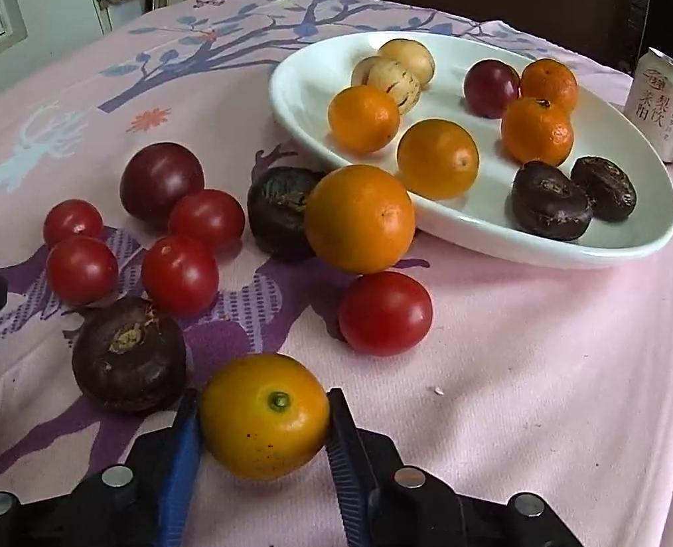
the pink tablecloth at column 529, row 409 distance from the spot at pixel column 90, row 246 (cm): 18
the yellow-orange citrus fruit at column 265, row 416 distance from the dark red plum at column 162, row 182 (cm): 11
the dark purple mangosteen-like fruit at column 129, row 354 distance from the large orange at column 360, row 218 (cm): 8
the spot at pixel column 36, row 207 distance from the spot at pixel column 151, row 235 (cm): 9
the spot at pixel column 317, row 246 distance from the spot at pixel column 344, row 331 (cm): 3
the spot at pixel column 368, row 413 distance from the spot at pixel column 164, row 393 (cm): 7
less depth (the dark purple mangosteen-like fruit at column 129, row 354 vs the dark red plum at column 162, row 182): dark purple mangosteen-like fruit
